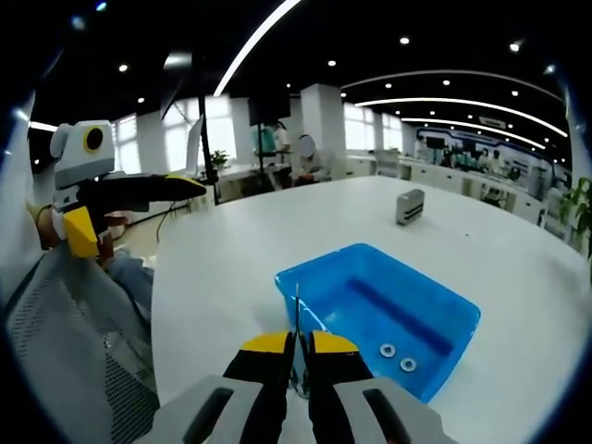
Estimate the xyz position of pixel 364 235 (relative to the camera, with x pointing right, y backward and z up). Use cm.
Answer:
(13.1, -37.0, 0.3)

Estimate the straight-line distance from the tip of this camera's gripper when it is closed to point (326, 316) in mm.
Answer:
75

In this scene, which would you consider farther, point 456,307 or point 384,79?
point 384,79

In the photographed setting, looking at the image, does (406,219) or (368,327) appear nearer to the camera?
(368,327)

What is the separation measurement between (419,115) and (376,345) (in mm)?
6902

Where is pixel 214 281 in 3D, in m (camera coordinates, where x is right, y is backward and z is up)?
(-0.123, -0.262, -0.065)

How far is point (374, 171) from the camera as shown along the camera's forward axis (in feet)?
9.462

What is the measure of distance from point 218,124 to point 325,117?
2.290 m

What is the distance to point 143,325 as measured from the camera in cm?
17.1

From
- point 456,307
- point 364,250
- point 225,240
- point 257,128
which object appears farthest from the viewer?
point 257,128

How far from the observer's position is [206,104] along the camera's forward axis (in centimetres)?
316.6

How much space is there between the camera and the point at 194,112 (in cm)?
309.1

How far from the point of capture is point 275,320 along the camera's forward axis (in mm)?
196

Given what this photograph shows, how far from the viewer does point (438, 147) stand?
368.0 centimetres

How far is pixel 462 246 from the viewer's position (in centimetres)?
29.2

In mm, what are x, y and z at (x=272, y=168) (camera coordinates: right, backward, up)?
(-300, -2126, 782)

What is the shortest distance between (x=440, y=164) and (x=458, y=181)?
3.291 metres

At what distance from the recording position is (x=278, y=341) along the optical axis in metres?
0.085

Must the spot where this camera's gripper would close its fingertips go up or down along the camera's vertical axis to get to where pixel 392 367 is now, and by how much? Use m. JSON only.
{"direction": "down", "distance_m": 0.051}

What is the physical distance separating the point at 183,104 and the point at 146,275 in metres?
4.166

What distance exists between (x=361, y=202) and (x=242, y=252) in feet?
1.336

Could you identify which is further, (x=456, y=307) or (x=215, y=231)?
(x=215, y=231)

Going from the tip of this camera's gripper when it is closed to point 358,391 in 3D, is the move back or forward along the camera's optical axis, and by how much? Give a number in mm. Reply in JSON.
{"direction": "back", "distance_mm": 79}

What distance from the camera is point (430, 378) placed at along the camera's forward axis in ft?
0.342

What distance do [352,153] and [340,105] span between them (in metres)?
1.561

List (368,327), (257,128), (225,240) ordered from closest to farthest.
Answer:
1. (368,327)
2. (225,240)
3. (257,128)

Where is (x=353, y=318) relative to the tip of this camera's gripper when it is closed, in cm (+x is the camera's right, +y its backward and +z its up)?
(5.4, -6.2, -2.4)
